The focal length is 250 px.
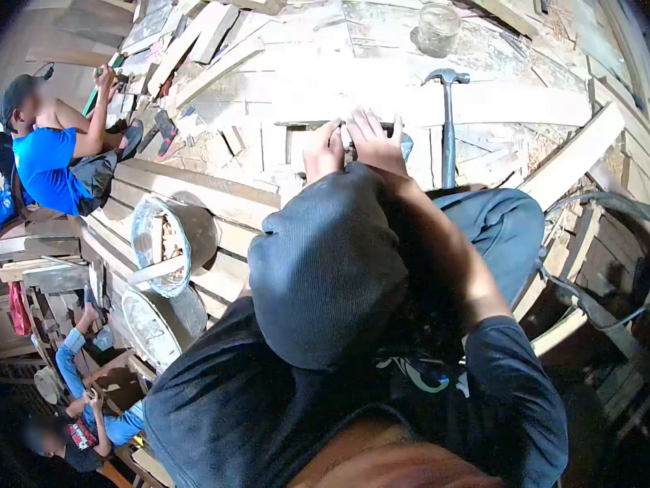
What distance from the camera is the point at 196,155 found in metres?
0.751

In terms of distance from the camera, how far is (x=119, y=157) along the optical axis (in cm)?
74.2

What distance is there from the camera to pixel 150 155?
2.779 ft

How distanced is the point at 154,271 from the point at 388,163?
620 millimetres

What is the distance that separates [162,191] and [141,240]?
0.202m

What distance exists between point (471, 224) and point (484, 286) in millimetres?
122

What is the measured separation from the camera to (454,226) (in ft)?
1.122

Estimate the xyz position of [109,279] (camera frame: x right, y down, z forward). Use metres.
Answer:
(-1.557, 0.264, 1.278)

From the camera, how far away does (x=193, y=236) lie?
1.730 ft

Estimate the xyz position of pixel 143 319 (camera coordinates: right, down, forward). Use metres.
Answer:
(-0.643, 0.269, 0.681)

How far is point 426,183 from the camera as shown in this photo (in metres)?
0.575

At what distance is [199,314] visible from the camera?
695mm

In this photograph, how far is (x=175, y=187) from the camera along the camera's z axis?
0.655 meters

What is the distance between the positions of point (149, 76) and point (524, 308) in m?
1.627

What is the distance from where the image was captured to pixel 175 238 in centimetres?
55.5

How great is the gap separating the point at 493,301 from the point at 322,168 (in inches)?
13.54

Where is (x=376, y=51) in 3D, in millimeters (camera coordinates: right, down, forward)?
(140, -518, 513)

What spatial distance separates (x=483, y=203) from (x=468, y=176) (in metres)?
0.205
